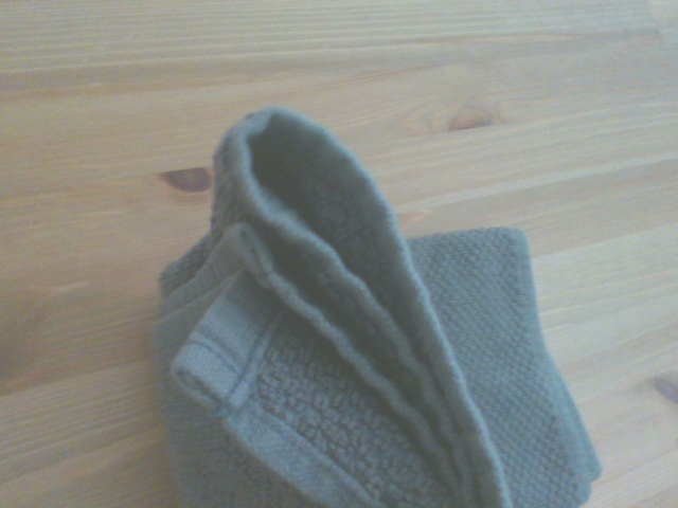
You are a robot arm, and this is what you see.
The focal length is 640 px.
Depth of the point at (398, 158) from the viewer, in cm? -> 38.6
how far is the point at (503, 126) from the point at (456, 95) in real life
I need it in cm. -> 3.8
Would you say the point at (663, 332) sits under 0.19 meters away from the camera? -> No.
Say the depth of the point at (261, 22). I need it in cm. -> 37.8
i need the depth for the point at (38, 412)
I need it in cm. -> 28.5
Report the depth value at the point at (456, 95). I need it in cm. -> 41.3
